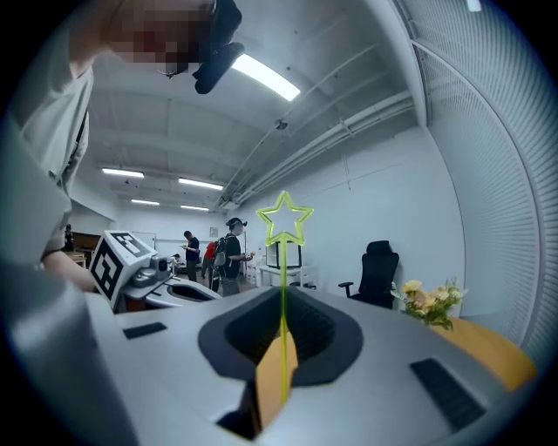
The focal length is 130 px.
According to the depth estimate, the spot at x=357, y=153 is 1.95 metres from the camera.
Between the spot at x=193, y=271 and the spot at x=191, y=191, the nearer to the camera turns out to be the spot at x=193, y=271.
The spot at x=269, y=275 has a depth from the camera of 3.83 metres.
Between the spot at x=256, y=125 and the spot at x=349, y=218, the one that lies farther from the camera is the spot at x=256, y=125.
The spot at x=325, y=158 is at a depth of 2.49 metres.
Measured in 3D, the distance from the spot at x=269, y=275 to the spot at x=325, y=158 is 3.50 metres.
